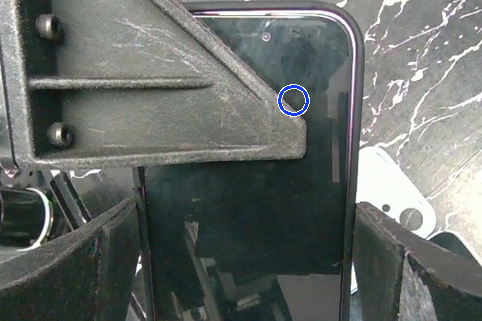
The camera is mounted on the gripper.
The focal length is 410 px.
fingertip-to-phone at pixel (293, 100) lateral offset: Right: 1.6 centimeters.
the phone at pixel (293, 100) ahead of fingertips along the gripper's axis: 1.5 centimeters.
